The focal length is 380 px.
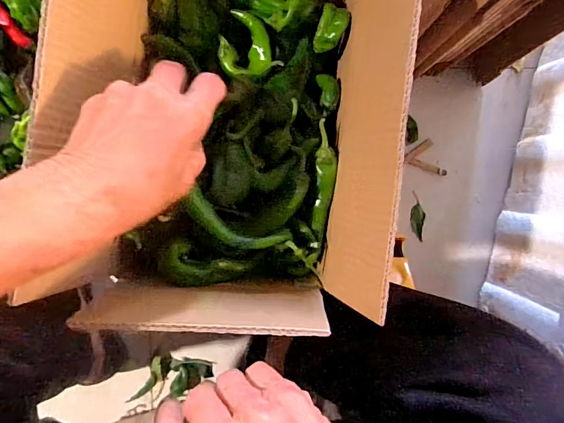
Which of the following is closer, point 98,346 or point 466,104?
point 98,346

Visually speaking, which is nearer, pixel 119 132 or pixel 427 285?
pixel 119 132

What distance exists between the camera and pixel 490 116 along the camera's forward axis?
611 millimetres

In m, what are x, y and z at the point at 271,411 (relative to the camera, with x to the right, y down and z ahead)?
(-0.005, 0.105, 0.208)

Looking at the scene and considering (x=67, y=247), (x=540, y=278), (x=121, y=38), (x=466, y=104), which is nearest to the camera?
(x=67, y=247)

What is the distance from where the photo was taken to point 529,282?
538mm

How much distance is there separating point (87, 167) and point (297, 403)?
0.173 m

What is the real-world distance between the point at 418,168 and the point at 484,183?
0.109 metres

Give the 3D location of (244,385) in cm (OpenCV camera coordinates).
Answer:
(-2.2, 10.3, 23.4)

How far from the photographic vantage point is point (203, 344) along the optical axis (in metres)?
0.648

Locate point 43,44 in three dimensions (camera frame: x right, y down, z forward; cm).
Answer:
(-14.6, -10.3, 23.6)

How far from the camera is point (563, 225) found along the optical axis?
19.55 inches

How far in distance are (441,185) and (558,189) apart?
16.9 cm

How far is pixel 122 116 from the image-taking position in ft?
0.740

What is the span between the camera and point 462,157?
2.075ft

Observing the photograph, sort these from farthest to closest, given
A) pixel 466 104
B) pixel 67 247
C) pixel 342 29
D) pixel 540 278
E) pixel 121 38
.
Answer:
pixel 466 104, pixel 540 278, pixel 342 29, pixel 121 38, pixel 67 247

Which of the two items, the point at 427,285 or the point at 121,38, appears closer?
the point at 121,38

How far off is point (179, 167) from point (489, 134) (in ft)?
1.828

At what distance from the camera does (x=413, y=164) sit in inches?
25.08

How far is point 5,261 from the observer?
0.611ft

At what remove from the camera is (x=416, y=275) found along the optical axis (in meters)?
0.638

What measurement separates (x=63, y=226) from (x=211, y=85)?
130 millimetres

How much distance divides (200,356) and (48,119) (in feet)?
1.613
